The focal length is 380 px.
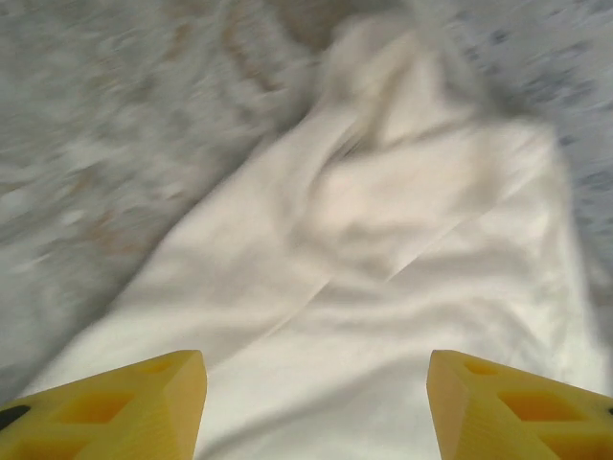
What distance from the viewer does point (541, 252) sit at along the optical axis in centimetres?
34.7

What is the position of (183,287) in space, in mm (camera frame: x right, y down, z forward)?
(-74, 33, 217)

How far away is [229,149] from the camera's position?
0.219m

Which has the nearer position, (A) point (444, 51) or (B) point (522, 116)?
(A) point (444, 51)

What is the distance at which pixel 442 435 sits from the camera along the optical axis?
0.084 m

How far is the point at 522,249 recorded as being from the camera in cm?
33.6

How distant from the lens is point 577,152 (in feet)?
1.067

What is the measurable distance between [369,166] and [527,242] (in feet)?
0.600

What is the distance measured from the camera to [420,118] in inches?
10.71

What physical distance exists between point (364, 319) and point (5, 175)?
227 mm

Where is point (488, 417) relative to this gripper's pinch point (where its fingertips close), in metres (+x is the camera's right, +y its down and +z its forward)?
(0.029, -0.004, -0.030)

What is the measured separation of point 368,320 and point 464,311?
95 millimetres

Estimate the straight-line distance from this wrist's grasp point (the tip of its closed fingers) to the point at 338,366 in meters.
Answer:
0.187

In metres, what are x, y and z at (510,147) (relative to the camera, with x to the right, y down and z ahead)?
(0.167, -0.070, 0.314)

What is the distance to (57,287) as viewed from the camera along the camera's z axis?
19.1 cm

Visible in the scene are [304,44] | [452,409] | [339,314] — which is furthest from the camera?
[339,314]

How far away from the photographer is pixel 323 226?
0.819 ft

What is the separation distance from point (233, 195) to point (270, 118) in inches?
2.03

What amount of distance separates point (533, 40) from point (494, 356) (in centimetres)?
25.9

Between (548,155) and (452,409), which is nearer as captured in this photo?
(452,409)

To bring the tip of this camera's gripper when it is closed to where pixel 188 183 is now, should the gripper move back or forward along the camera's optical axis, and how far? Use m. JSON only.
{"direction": "forward", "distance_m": 0.118}

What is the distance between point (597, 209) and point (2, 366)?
0.481 metres

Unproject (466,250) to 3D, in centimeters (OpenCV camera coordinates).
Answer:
(12.8, 1.6, 30.8)

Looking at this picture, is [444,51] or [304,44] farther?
[444,51]

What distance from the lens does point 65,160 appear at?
18.6 centimetres

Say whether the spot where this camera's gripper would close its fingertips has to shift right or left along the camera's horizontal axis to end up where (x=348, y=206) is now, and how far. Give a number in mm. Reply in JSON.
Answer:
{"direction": "right", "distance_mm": 24}

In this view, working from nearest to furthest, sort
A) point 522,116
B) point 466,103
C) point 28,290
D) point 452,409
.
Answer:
1. point 452,409
2. point 28,290
3. point 466,103
4. point 522,116
